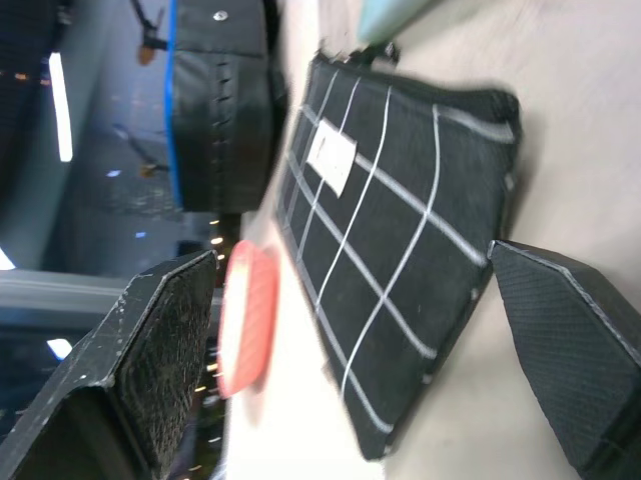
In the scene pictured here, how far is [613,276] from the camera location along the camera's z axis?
76 millimetres

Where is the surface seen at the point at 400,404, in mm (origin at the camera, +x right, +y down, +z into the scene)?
(26, 54, 128)

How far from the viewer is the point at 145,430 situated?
0.202 ft

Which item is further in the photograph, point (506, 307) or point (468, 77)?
point (468, 77)

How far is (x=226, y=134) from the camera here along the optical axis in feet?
1.311

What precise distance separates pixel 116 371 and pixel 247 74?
402 mm

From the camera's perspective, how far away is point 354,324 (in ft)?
0.517

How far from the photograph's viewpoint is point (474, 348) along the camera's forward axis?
0.107 meters

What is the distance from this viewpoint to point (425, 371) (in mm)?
119

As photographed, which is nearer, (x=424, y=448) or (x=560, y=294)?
(x=560, y=294)

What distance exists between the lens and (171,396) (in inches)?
2.76

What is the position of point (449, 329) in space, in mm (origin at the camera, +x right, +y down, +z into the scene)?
(36, 26, 111)

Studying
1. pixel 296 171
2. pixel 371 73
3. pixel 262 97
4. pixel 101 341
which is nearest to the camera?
pixel 101 341

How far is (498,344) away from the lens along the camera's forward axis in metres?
0.100

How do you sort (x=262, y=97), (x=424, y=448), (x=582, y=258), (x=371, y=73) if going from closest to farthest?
(x=582, y=258), (x=424, y=448), (x=371, y=73), (x=262, y=97)

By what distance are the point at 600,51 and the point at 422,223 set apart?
2.29 inches

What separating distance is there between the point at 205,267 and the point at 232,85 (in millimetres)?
349

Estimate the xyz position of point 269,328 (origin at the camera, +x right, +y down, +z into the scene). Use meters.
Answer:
(-0.045, 0.080, 0.350)

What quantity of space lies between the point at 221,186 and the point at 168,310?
1.343 feet

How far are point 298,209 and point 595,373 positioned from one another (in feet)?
0.600

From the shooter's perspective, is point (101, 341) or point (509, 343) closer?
point (101, 341)

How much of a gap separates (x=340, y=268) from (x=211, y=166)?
301 mm

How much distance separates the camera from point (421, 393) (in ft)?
0.410
